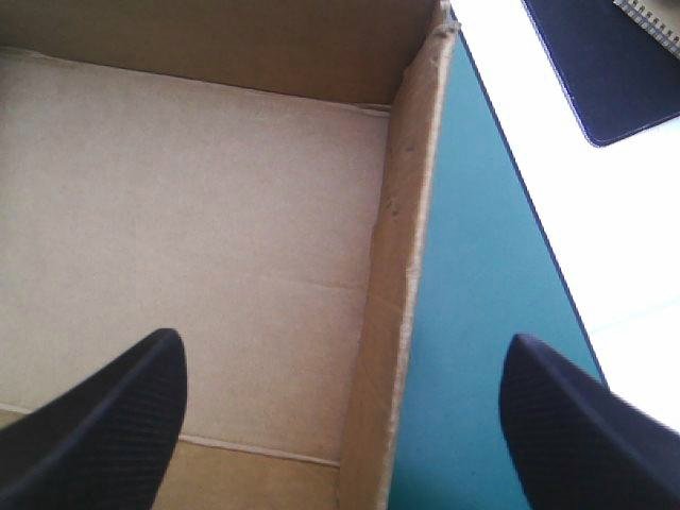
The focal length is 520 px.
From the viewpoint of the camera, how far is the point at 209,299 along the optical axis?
0.866 feet

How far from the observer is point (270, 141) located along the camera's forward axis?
0.274 metres

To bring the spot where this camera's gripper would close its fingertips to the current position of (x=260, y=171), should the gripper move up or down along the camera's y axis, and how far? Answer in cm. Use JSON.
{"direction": "up", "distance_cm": 6.3}

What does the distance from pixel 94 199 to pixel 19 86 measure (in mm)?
72

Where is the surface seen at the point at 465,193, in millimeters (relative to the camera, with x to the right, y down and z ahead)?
(67, -19, 276)

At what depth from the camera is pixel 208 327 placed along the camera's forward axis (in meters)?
0.262

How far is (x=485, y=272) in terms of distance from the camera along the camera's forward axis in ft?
0.888

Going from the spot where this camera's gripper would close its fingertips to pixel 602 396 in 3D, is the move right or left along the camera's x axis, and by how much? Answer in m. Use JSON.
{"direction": "right", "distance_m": 0.044}

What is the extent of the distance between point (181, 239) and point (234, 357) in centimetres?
6.5

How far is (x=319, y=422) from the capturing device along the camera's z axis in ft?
0.846

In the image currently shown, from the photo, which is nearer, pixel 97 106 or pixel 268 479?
pixel 268 479

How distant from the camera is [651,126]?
288 mm

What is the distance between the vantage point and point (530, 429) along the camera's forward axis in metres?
0.106

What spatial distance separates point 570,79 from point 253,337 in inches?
8.66

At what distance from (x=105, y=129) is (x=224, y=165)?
0.210 ft

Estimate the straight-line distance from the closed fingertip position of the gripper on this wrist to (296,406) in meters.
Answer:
0.148

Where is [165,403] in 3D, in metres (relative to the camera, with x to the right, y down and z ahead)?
(-0.036, 0.036, 0.109)

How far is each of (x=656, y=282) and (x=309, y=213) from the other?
18.5 cm

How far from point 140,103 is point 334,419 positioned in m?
0.189

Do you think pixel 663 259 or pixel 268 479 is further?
pixel 663 259

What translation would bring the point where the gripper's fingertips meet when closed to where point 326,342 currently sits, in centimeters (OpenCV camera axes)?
(-0.7, 2.4, 14.0)

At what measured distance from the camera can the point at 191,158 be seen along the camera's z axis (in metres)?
0.272

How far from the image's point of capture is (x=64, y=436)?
0.076m

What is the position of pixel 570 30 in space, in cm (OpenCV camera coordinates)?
(12.9, -11.1, 29.5)
